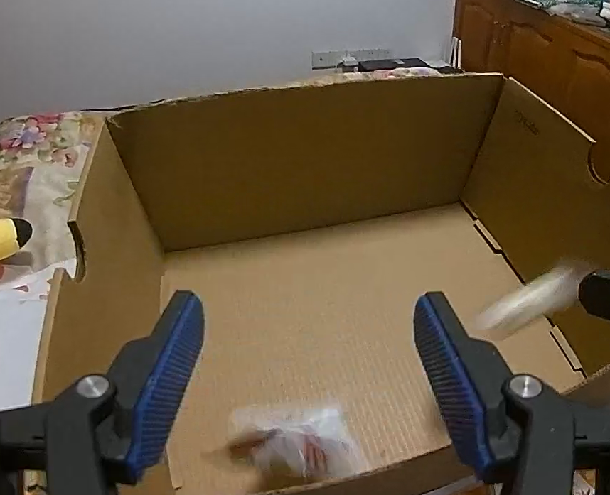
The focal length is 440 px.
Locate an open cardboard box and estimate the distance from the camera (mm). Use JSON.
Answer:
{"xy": [314, 170], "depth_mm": 319}

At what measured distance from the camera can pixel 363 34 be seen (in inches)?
74.67

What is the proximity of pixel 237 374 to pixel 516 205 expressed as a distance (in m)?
0.24

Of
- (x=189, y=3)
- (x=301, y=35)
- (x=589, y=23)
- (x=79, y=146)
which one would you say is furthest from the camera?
(x=301, y=35)

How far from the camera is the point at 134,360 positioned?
0.09 meters

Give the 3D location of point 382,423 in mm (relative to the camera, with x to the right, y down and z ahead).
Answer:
(44, 103, 236)

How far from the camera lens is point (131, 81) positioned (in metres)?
1.77

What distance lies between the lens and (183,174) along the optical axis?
295 millimetres

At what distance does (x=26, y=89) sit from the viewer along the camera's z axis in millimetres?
1627

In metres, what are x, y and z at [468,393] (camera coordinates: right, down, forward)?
(0.031, 0.029, 0.077)

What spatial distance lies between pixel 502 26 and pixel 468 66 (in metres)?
0.35

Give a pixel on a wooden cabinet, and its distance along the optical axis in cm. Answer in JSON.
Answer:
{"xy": [599, 84], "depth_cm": 117.2}

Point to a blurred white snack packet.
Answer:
(527, 297)

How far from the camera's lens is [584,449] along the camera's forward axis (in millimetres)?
63

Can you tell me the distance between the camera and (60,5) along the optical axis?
4.688 ft

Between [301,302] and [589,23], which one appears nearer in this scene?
[301,302]

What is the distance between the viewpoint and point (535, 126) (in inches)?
10.83

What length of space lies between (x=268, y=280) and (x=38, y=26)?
1.87 m

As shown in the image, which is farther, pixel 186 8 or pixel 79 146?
pixel 186 8

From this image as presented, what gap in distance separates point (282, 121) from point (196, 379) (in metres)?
0.18
